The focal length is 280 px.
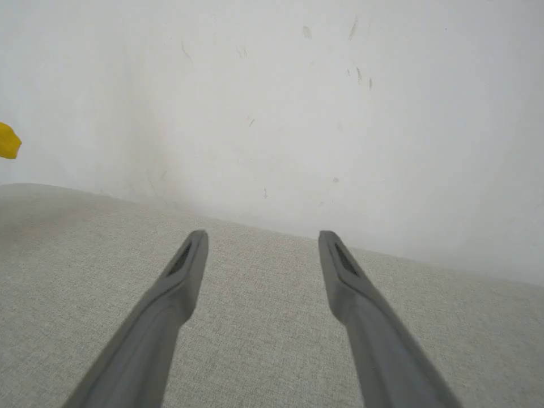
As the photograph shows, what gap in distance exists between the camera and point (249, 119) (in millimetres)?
473

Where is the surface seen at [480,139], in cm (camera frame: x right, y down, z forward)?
(28.5, -8.9, 38.3)

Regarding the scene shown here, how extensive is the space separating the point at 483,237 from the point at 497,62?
0.256 metres

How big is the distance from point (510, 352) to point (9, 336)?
1.318 feet

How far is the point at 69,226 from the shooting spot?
1.169 ft

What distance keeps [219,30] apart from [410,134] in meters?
0.326

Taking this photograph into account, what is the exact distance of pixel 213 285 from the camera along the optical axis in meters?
0.272

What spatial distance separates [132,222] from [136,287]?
15.0 cm

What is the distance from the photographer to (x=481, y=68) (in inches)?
13.68

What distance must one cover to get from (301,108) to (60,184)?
2.166 feet

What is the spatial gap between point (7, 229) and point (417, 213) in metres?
0.586

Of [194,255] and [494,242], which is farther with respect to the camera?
[494,242]

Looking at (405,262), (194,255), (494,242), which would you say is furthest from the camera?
(494,242)

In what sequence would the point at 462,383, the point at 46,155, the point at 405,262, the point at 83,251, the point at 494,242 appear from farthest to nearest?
the point at 46,155 → the point at 494,242 → the point at 405,262 → the point at 83,251 → the point at 462,383

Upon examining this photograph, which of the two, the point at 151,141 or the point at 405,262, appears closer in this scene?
the point at 405,262

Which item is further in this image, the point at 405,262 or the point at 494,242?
the point at 494,242

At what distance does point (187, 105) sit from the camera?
49.6 centimetres

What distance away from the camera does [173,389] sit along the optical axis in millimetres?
179

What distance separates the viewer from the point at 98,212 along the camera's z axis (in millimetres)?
404

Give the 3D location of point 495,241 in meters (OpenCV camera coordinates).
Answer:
(0.350, 0.059, 0.440)

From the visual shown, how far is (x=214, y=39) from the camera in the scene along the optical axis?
16.99 inches

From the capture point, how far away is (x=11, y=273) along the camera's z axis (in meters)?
0.264

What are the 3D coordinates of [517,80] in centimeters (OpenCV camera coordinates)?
(30.4, -15.4, 34.1)
